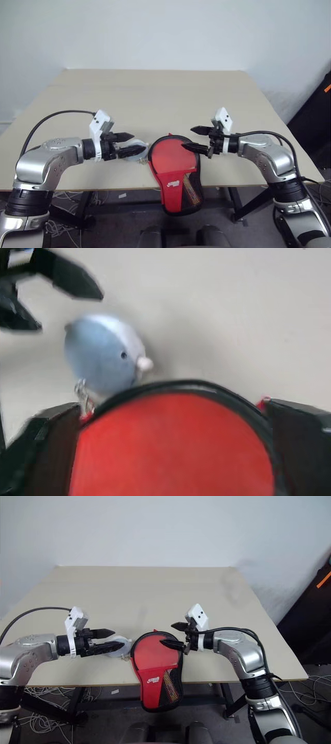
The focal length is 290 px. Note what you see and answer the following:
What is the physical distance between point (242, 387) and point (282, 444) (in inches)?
7.16

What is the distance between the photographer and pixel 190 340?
1.078 ft

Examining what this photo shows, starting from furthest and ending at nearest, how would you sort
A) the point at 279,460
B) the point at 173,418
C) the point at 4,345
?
the point at 4,345
the point at 173,418
the point at 279,460

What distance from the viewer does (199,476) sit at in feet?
0.641

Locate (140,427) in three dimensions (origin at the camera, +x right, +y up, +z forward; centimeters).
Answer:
(-2.0, -4.3, 22.8)

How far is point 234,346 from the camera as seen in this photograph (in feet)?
1.033

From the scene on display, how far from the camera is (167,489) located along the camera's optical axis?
0.189 m

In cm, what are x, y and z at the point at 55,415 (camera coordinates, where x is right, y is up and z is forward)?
(-3.1, -1.2, 8.0)

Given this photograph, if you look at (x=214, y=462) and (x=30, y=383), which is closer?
(x=214, y=462)

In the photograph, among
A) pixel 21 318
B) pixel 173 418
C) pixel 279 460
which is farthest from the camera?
pixel 173 418

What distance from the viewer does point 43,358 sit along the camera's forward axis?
12.86 inches

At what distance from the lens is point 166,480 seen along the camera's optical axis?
0.639 ft

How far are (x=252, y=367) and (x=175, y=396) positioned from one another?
8.8 cm

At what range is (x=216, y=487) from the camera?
0.189 m

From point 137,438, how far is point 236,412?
7.9 cm

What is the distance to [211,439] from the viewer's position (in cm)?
21.6

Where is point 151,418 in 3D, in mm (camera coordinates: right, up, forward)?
(-11, -38, 233)

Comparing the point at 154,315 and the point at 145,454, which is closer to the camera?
the point at 145,454

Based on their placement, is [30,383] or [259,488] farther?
[30,383]

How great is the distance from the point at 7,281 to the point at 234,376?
211 mm

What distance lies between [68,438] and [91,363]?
0.167 m

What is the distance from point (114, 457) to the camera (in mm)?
210

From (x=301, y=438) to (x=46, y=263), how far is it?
22.8 cm
